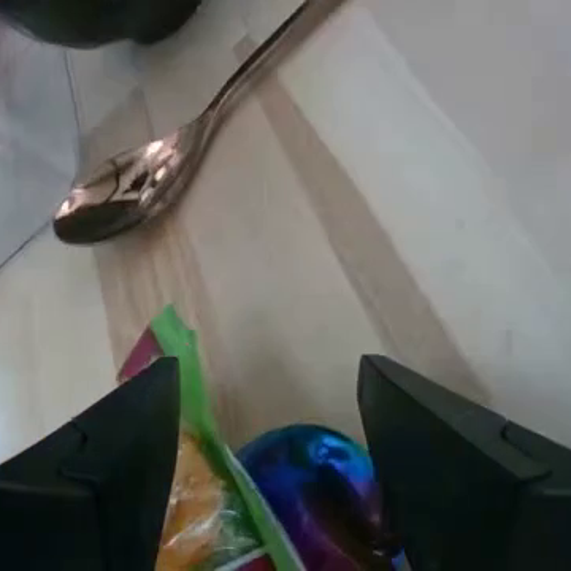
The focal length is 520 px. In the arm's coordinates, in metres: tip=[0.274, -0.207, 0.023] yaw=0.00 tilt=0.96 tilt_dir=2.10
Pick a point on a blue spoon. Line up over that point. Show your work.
Blue spoon: pixel (314, 467)
Where the gripper would land: (344, 406)
Offset right in the picture: about 0.000 m
Offset up in the picture: about -0.017 m
Picture right, in the arm's axes = (cos(yaw), sin(yaw)) = (cos(0.00), sin(0.00)) = (1.000, 0.000)
Picture up, in the arm's axes = (-sin(yaw), cos(yaw)) = (0.000, 1.000)
Move = offset right * picture right + offset up * picture up = 0.000 * (1.000, 0.000) + (-0.017) * (0.000, 1.000) = (0.000, -0.017) m
New position = tip + move = (0.274, -0.207) + (0.000, -0.017) = (0.274, -0.224) m
Distance to move = sqrt(0.000^2 + (-0.017)^2) = 0.017 m
Already lined up (within 0.02 m)? 0.017 < 0.02, so yes
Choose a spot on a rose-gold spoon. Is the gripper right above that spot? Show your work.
Rose-gold spoon: pixel (122, 181)
Where the gripper would land: (344, 406)
Offset right in the picture: about -0.067 m
Offset up in the picture: about 0.087 m
Picture right, in the arm's axes = (cos(yaw), sin(yaw)) = (cos(0.00), sin(0.00)) = (1.000, 0.000)
Picture up, in the arm's axes = (-sin(yaw), cos(yaw)) = (0.000, 1.000)
Move = offset right * picture right + offset up * picture up = -0.067 * (1.000, 0.000) + 0.087 * (0.000, 1.000) = (-0.067, 0.087) m
New position = tip + move = (0.274, -0.207) + (-0.067, 0.087) = (0.207, -0.120) m
Distance to move = sqrt((-0.067)^2 + 0.087^2) = 0.110 m
Lined up (within 0.02 m)? 0.110 >= 0.02, so no
